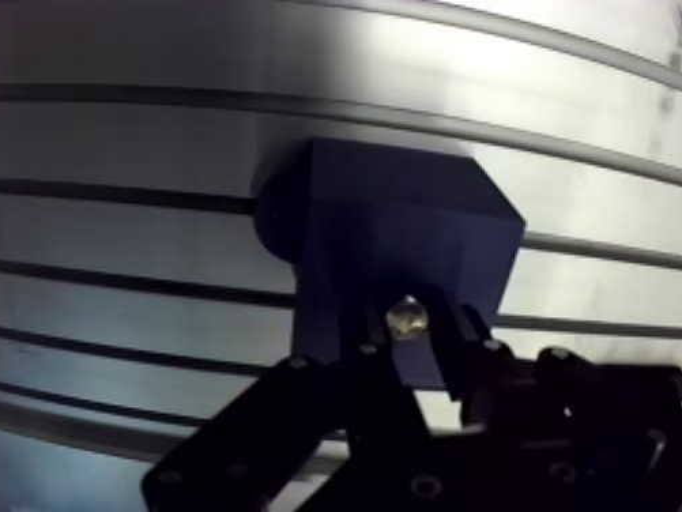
What's the z-distance of the blue block at x=395, y=218 from the camera? No need to be exact. Reply in plain English. -> The blue block at x=395, y=218 sits about 0.17 meters away.
What's the z-distance of the spot at pixel x=644, y=151 from the camera? No need to be exact. Reply in plain English. -> The spot at pixel x=644, y=151 sits about 0.23 meters away.
What's the z-distance of the spot at pixel x=633, y=210 from the camera? No need to be exact. Reply in plain English. -> The spot at pixel x=633, y=210 sits about 0.25 meters away.
What's the z-distance of the spot at pixel x=500, y=354 from the camera? No need to be exact. Reply in plain English. -> The spot at pixel x=500, y=354 sits about 0.13 meters away.
What's the z-distance of the spot at pixel x=635, y=337 from the camera? No need to be exact. Reply in plain English. -> The spot at pixel x=635, y=337 sits about 0.29 meters away.
What's the z-distance of the spot at pixel x=60, y=224 from the camera? No need to be exact. Reply in plain English. -> The spot at pixel x=60, y=224 sits about 0.24 meters away.
What distance separates the spot at pixel x=170, y=249 from the camera? No need to be exact. Reply in plain English. -> Somewhere near 0.25 meters.
The spot at pixel x=460, y=162 — depth? No need to be exact. Reply in plain English. -> It's 0.22 meters away.
